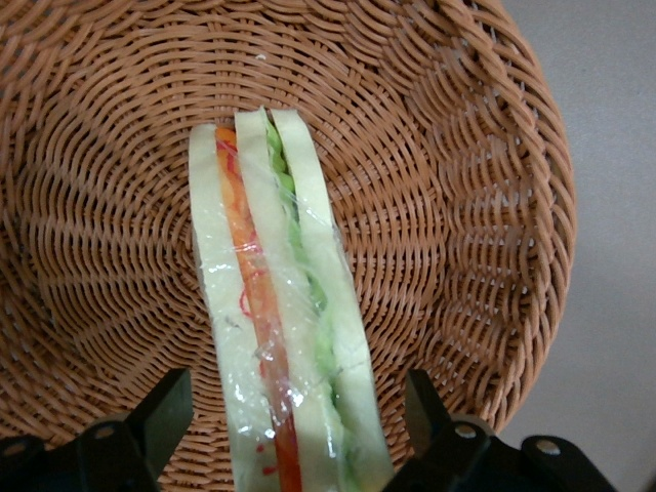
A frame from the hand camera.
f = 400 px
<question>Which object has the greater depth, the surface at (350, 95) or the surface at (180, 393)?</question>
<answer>the surface at (350, 95)</answer>
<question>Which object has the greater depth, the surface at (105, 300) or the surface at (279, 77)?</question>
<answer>the surface at (105, 300)</answer>
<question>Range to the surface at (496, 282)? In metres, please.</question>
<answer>about 0.178 metres</answer>
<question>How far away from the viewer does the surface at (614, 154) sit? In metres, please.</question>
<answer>about 0.200 metres</answer>
